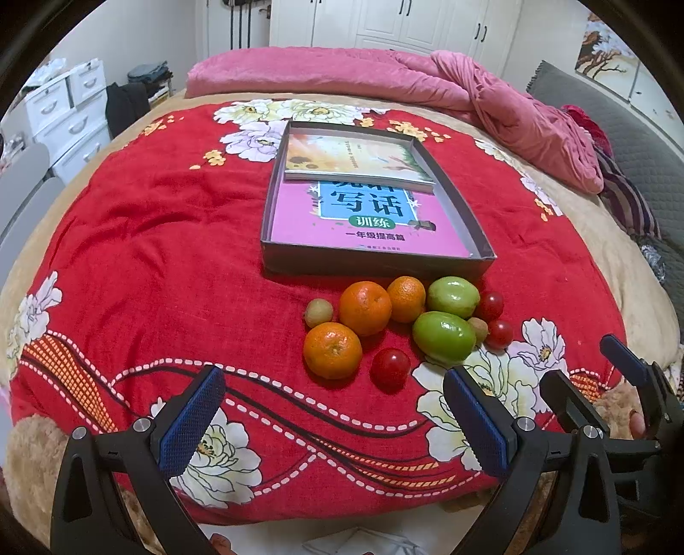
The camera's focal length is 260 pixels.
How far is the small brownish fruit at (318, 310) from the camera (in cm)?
18.7
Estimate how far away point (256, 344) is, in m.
0.187
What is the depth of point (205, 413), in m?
0.088
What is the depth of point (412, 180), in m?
0.323
